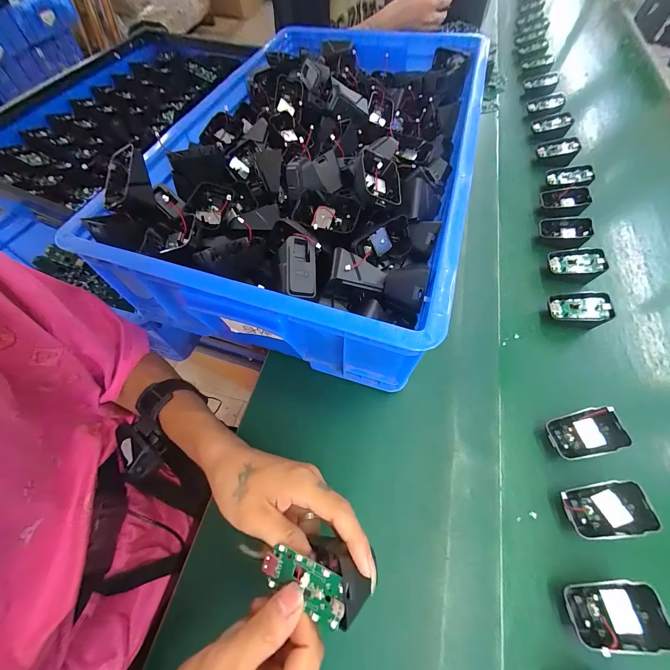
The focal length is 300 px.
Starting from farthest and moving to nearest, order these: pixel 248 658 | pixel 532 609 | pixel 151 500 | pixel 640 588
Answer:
pixel 151 500, pixel 532 609, pixel 640 588, pixel 248 658

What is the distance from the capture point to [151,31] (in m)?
0.804

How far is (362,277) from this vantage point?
0.300 metres

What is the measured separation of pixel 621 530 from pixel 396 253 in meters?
0.347

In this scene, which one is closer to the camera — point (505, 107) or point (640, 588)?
point (640, 588)

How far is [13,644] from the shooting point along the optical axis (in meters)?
0.266

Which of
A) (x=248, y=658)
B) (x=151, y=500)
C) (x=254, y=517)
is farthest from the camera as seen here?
(x=151, y=500)

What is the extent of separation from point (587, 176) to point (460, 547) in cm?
62.5

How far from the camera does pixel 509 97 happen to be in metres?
0.771

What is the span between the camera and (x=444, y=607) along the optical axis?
27.5 centimetres

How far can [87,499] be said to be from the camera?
34.1cm

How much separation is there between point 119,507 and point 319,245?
1.259 ft

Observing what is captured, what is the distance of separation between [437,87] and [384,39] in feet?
0.492

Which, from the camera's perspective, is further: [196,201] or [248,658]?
[196,201]

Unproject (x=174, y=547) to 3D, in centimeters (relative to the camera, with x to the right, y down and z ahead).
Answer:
(-20.7, 27.4, 39.0)

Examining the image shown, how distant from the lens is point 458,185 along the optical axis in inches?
13.31

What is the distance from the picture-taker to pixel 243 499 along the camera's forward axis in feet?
0.773

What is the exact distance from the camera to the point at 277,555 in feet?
0.727

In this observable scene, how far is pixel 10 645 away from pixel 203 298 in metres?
0.345

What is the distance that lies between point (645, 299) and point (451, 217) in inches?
14.41

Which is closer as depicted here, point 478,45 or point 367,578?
point 367,578

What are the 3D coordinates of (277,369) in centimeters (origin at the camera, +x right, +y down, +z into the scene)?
(-7.8, 4.7, 41.4)

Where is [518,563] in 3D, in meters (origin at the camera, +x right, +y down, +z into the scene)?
(0.181, 0.226, 0.299)
